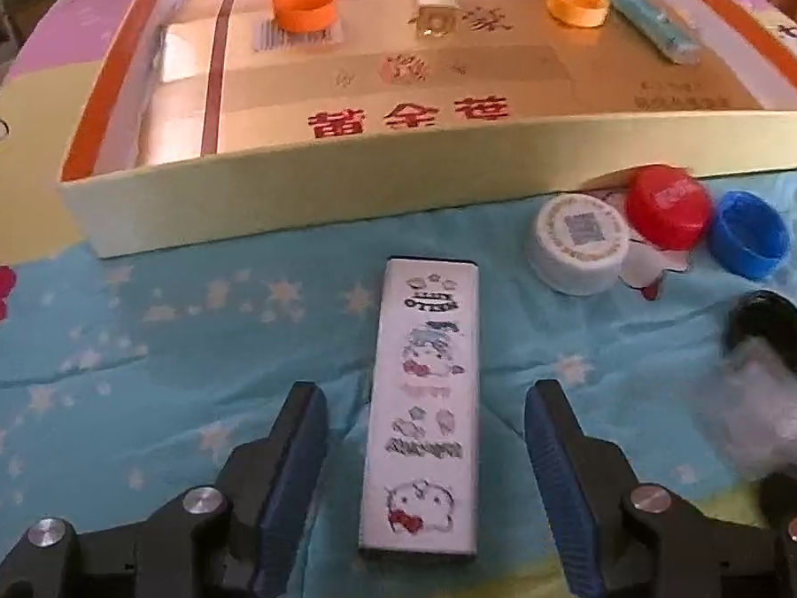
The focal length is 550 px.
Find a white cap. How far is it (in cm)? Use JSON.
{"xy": [578, 240], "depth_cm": 15.0}
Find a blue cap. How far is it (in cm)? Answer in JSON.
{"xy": [751, 240], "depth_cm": 16.5}
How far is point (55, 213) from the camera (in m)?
0.160
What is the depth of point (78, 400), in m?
0.120
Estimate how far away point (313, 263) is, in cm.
15.5
